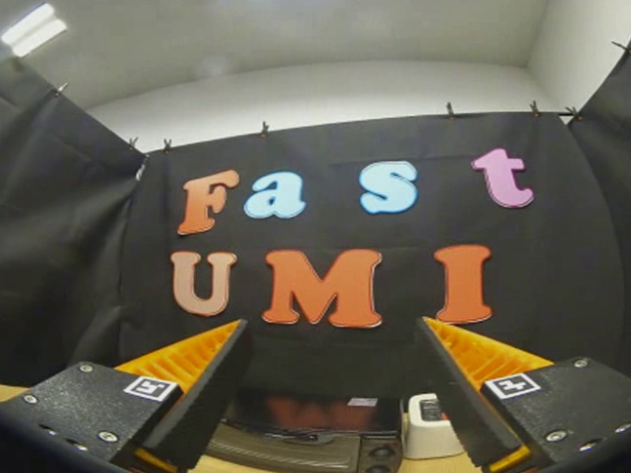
(1) distance camera the spot at 456,410
A rough figure will do.
Solution: Around 82 mm
(2) Estimate the camera's range to the spot at 139,373. A rough figure will do.
Solution: Around 91 mm
(3) Give the 3D distance separating the spot at 139,373 and the spot at 271,70. A rough figure will do.
Solution: Around 2688 mm
(4) Can you tell me whether the spot at 171,366 or the spot at 582,229 is closer to the camera?
Solution: The spot at 171,366
